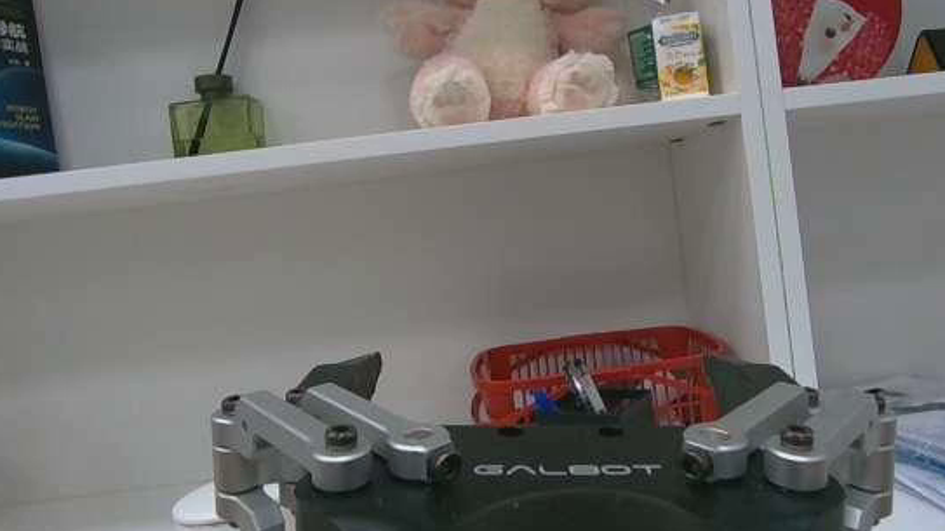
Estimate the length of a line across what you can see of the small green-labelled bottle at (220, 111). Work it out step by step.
Real size ≈ 9.7 cm
Edges: (171, 118), (261, 107)
Size in pixels = √((261 − 171)² + (118 − 107)²) = 91 px
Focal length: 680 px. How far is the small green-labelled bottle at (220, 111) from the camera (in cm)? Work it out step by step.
Distance from the camera = focal length × real size / size in pixels = 680 × 9.7 / 91 = 72.5 cm
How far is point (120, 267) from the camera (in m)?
0.789
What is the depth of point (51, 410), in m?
0.784
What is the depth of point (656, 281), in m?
0.808
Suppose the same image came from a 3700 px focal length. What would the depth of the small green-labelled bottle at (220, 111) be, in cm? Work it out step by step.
Distance from the camera = focal length × real size / size in pixels = 3700 × 9.7 / 91 = 394.4 cm
